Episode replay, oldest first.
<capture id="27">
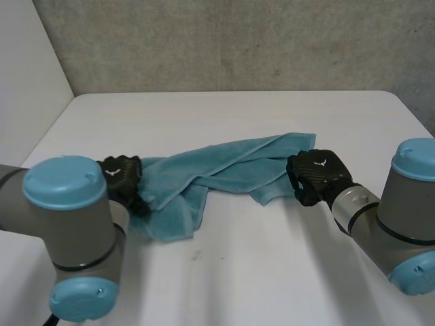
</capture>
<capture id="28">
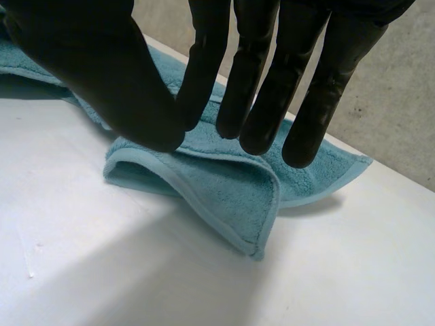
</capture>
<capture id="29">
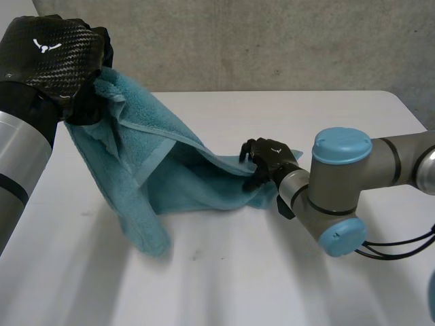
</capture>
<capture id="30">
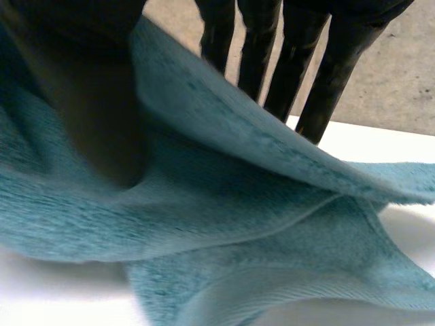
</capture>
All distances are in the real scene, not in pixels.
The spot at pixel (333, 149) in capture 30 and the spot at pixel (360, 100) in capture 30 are 18.4 cm apart.
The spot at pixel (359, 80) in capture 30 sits 52.3 cm from the camera.
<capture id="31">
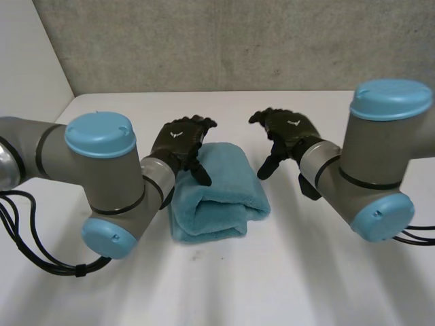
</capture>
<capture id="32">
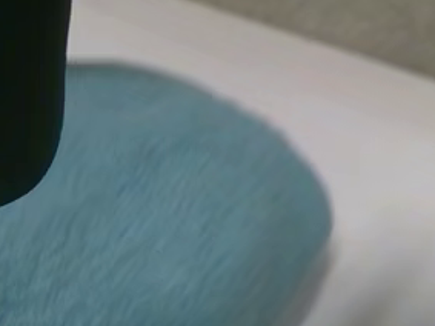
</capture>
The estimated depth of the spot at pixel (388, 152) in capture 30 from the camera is 41.4 cm.
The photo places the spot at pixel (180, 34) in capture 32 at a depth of 67.2 cm.
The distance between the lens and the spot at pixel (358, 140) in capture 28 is 59.6 cm.
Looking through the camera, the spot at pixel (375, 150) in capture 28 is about 58.4 cm away.
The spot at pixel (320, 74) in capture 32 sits 60.8 cm from the camera.
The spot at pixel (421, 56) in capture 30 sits 46.4 cm from the camera.
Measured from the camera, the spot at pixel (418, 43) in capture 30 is 46.2 cm away.
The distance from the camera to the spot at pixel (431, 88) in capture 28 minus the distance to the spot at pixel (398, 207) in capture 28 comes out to 6.7 cm.
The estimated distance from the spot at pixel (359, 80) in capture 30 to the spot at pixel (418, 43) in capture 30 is 10.3 cm.
